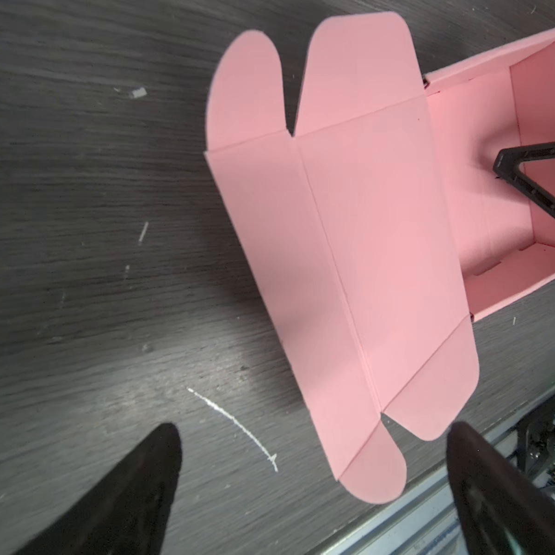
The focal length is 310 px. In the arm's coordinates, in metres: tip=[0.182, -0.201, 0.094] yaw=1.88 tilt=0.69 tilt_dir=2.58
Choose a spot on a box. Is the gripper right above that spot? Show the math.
Box: at (389, 241)
Where the gripper would land: (220, 361)
Gap right in the picture ≈ 0.075 m
Gap up in the picture ≈ 0.059 m
Picture right, in the arm's axes = (cos(yaw), sin(yaw)) = (cos(1.88), sin(1.88)) = (-0.304, 0.953)
Picture up, in the arm's axes = (-sin(yaw), cos(yaw)) = (-0.953, -0.304)
Move = gap right × picture right + gap up × picture up = 0.075 × (-0.304, 0.953) + 0.059 × (-0.953, -0.304) = (-0.079, 0.054) m
Target = tip + move = (0.182, -0.201) + (-0.079, 0.054) = (0.103, -0.147) m
Length of the move = √((-0.079)² + 0.054²) = 0.096 m
Lined up (within 0.02 m)? 0.096 ≥ 0.02, so no
